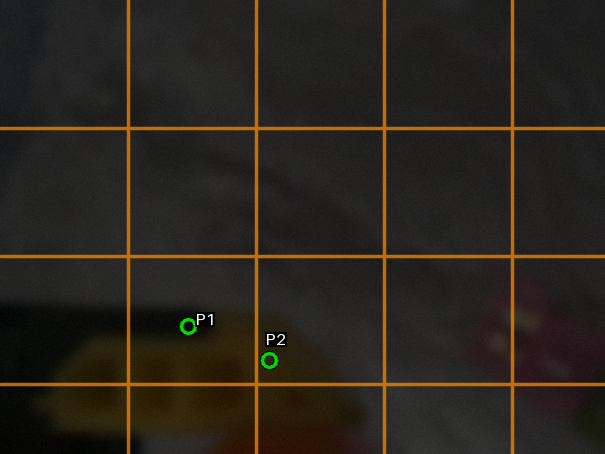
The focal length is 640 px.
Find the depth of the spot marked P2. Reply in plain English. I'd estimate 5.0 inches.
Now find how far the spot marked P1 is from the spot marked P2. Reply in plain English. Straight line: 0.7 inches.
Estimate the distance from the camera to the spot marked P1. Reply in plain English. 5.0 inches, roughly.
